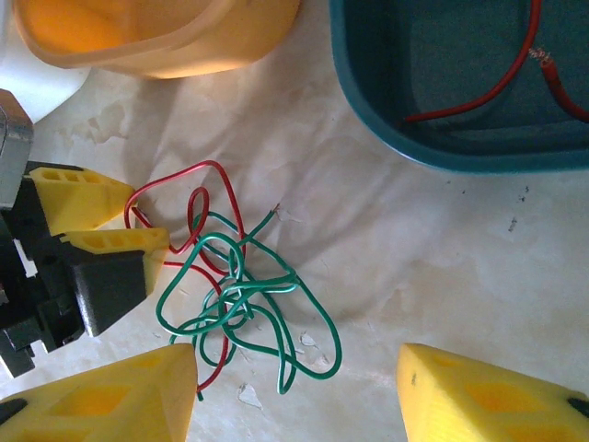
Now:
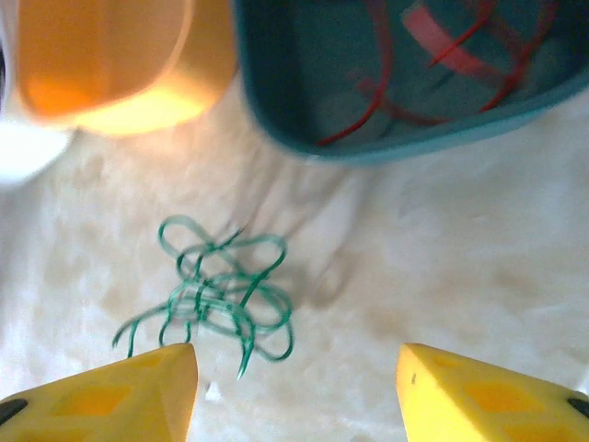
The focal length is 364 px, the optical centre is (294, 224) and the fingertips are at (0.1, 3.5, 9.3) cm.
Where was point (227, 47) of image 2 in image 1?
out of view
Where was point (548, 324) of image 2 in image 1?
out of view
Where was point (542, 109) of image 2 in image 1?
out of view
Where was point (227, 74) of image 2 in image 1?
[290, 13]
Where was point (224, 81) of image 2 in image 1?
[288, 20]
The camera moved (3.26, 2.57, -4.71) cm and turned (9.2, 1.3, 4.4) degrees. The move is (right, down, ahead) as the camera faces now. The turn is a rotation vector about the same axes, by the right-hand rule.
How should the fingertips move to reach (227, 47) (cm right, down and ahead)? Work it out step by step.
Match in image 1: out of view, so can't triangulate
Depth by eye ≈ 24.3 cm
Right of the camera ≈ -4.5 cm
Down from the camera ≈ -12.0 cm
From the fingertips = (right, down, depth) − fingertips = (-4.5, -12.0, 24.3) − (0.1, 3.5, 9.3) = (-4.6, -15.5, 15.0) cm
Would closing now pinch that exact spot? no
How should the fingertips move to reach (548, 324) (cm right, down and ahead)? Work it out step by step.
Match in image 1: out of view, so can't triangulate
Depth by eye ≈ 17.6 cm
Right of the camera ≈ 12.5 cm
Down from the camera ≈ 4.9 cm
From the fingertips = (right, down, depth) − fingertips = (12.5, 4.9, 17.6) − (0.1, 3.5, 9.3) = (12.4, 1.4, 8.3) cm
Would closing now pinch that exact spot? no
